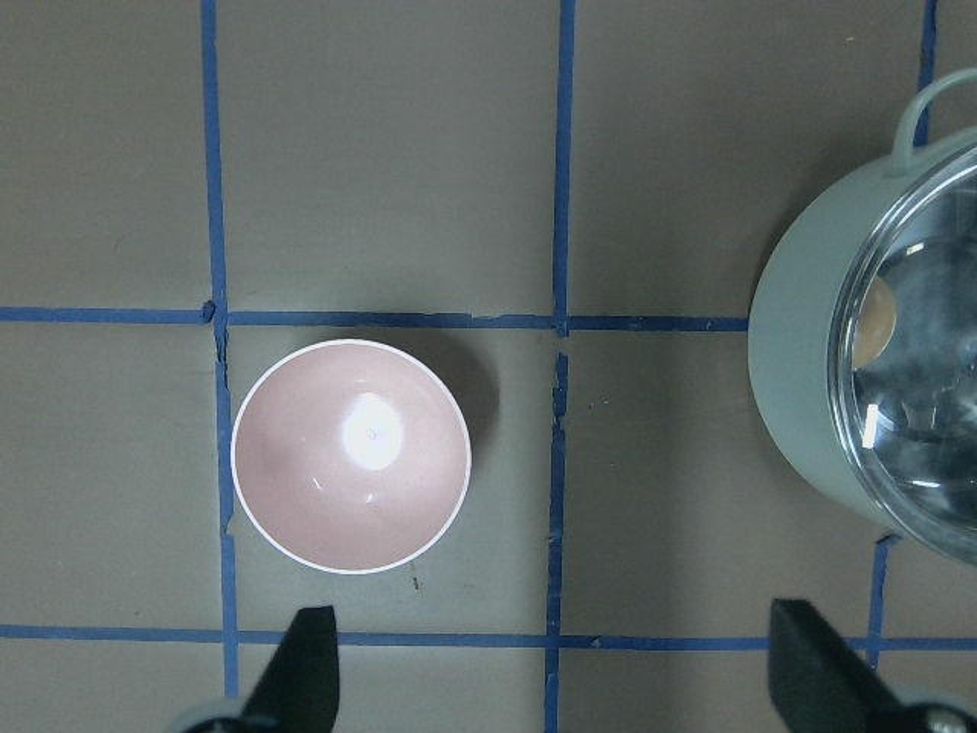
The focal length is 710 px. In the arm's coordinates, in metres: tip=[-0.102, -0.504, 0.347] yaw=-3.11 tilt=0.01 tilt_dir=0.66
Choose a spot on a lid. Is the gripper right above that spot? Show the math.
Lid: at (904, 329)
Going straight down, the gripper lands at: (516, 393)
Error right in the image ≈ 0.249 m
Error up in the image ≈ 0.046 m
Image right, in the arm's axes = (cos(yaw), sin(yaw)) = (cos(-3.11), sin(-3.11)) = (-1.000, -0.032)
Image up, in the arm's axes = (-sin(yaw), cos(yaw)) = (0.032, -1.000)
Move = error right × image right + error up × image up = 0.249 × (-1.000, -0.032) + 0.046 × (0.032, -1.000) = (-0.248, -0.054) m
New position = tip + move = (-0.102, -0.504) + (-0.248, -0.054) = (-0.350, -0.558) m
Length of the move = √((-0.248)² + (-0.054)²) = 0.254 m
Lined up (within 0.02 m)? 0.254 ≥ 0.02, so no
